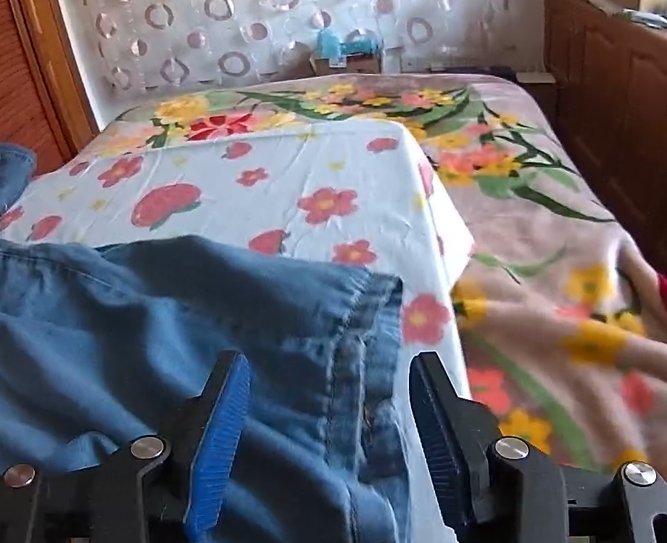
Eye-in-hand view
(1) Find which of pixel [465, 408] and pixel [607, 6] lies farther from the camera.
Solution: pixel [607, 6]
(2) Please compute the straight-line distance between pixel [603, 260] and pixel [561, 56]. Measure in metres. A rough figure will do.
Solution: 1.45 m
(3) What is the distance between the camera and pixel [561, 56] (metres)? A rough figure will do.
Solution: 1.55 m
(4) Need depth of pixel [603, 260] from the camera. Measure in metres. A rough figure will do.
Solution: 0.54 m
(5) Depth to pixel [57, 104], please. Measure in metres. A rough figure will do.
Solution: 1.23 m
